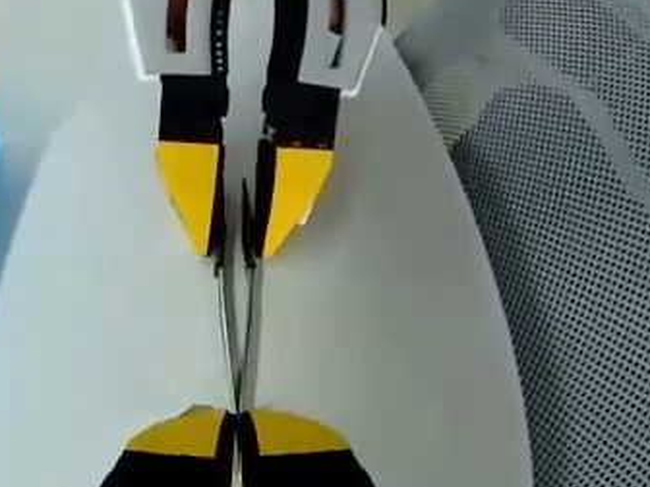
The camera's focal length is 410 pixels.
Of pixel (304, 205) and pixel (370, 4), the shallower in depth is pixel (370, 4).
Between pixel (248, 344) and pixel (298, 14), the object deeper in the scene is pixel (248, 344).
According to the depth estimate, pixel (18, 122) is 16.5 cm from the camera.
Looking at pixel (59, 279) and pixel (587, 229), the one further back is pixel (587, 229).
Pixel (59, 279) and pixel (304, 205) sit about 9.8 cm from each other.
